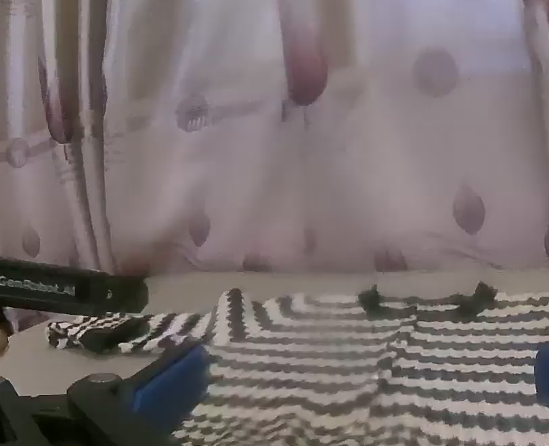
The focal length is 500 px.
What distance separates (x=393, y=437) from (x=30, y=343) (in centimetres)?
58.0

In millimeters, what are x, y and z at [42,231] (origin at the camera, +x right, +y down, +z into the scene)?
(-571, 19, 1145)

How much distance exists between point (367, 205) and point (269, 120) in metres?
0.232

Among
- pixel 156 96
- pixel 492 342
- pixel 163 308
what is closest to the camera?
pixel 492 342

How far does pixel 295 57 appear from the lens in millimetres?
753

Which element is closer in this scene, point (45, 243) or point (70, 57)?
point (70, 57)

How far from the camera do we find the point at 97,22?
92.6cm

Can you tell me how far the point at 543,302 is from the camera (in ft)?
1.782

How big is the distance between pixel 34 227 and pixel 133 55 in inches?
20.86

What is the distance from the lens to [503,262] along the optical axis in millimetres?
751

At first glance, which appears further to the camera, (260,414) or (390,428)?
(260,414)

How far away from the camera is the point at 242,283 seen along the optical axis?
88.7 cm

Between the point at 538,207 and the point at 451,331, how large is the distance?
31.9 centimetres

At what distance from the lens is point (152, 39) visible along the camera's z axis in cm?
90.9

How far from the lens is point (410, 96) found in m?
0.757

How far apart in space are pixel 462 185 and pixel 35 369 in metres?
0.683

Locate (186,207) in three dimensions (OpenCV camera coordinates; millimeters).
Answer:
(-174, -30, 982)

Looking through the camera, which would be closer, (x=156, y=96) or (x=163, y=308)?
(x=163, y=308)

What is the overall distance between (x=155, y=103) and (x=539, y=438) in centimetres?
85.7

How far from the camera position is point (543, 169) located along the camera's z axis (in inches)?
27.25

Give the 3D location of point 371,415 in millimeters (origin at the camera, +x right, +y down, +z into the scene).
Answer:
(73, 154, 376)

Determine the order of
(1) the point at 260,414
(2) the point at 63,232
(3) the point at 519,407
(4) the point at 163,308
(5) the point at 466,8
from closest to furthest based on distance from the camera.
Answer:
(3) the point at 519,407
(1) the point at 260,414
(5) the point at 466,8
(4) the point at 163,308
(2) the point at 63,232

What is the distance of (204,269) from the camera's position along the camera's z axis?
3.278ft
